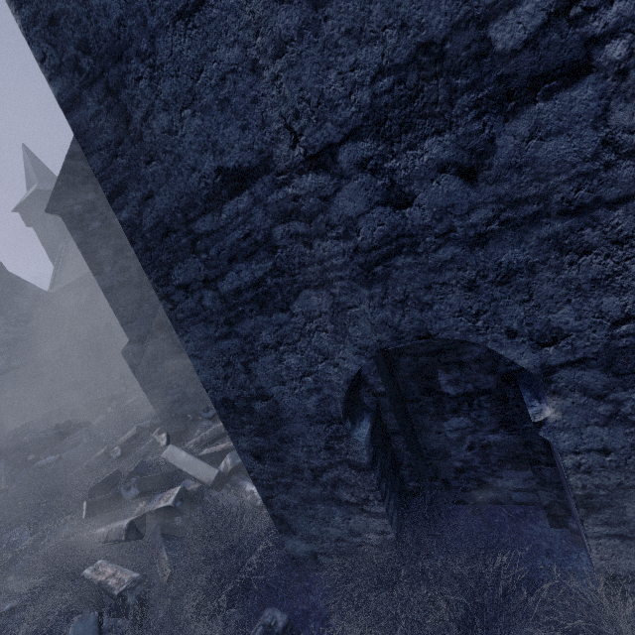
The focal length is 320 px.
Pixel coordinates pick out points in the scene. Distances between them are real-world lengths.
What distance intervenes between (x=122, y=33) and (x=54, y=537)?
6463mm

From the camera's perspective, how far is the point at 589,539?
1815mm

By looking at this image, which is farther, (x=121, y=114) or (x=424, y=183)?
(x=121, y=114)

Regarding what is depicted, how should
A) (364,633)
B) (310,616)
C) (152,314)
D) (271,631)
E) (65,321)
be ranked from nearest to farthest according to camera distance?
(364,633), (271,631), (310,616), (152,314), (65,321)

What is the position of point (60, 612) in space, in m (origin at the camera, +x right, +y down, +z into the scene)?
(-2.64, 3.02, 3.25)

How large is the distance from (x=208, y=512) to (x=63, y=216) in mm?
5055

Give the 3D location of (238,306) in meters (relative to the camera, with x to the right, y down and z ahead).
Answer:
(-0.54, -0.08, 2.17)

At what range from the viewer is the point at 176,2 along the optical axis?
1.65 m

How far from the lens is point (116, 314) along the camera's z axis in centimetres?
547

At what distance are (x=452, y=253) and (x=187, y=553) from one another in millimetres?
3913

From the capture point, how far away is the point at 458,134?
4.61ft

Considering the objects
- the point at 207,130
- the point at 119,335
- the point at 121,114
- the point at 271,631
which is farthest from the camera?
the point at 119,335

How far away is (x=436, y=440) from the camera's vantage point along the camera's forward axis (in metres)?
2.83

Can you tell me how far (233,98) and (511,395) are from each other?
256cm

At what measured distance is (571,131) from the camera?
1.27 meters

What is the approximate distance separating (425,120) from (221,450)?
15.8ft

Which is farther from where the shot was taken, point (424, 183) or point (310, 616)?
point (310, 616)

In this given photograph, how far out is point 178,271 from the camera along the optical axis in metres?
2.26

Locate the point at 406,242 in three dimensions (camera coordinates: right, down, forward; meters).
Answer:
(0.46, -0.39, 1.64)

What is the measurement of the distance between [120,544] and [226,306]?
370 centimetres

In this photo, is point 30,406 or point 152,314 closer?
point 152,314

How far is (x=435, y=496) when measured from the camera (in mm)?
3035

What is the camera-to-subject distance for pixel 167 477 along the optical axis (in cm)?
455
